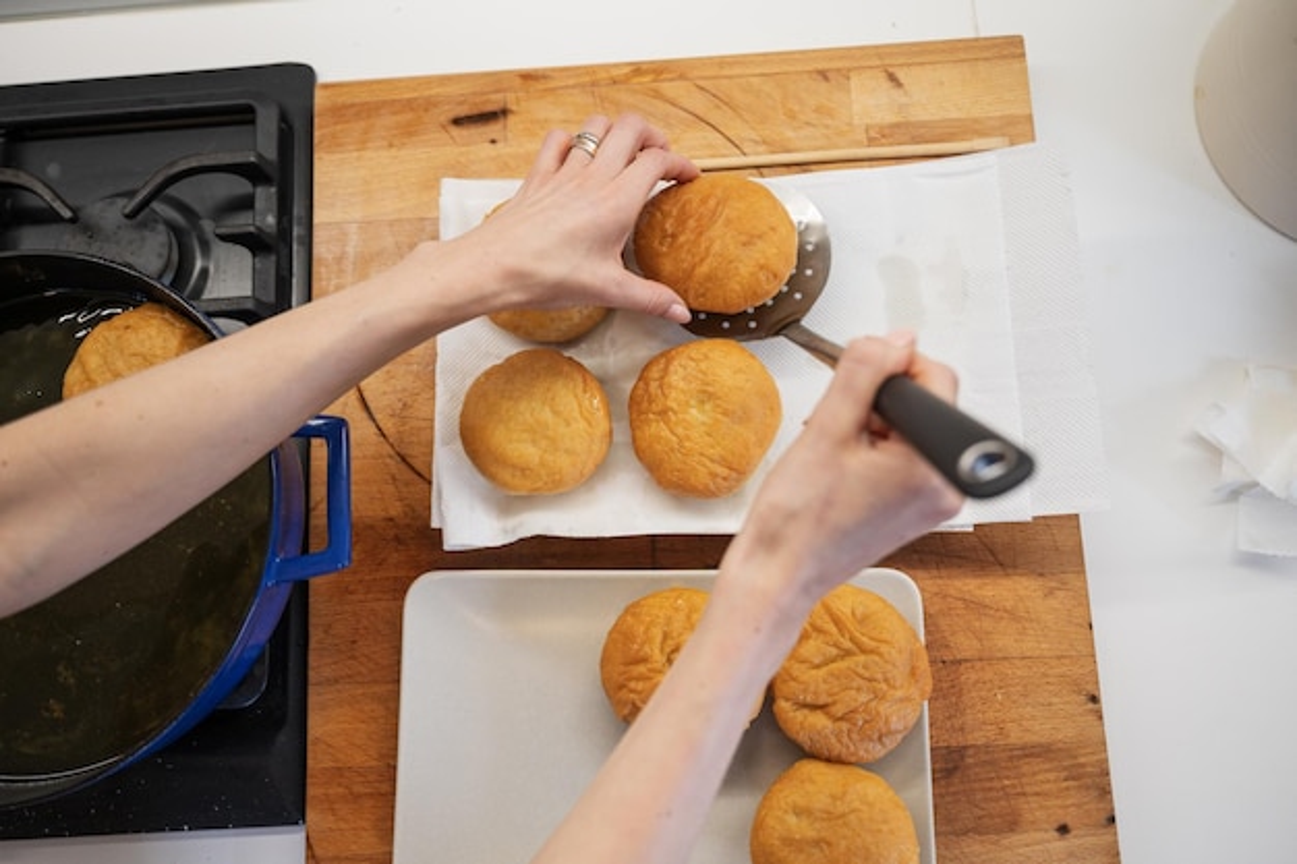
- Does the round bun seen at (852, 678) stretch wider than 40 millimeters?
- yes
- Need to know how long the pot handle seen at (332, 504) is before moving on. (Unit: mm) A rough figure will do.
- The physical length of the pot handle seen at (332, 504) comes to roughly 101 millimeters.
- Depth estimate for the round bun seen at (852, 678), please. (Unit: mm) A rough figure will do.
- The z-distance from the camera to the round bun seen at (852, 678) is 856 millimeters.
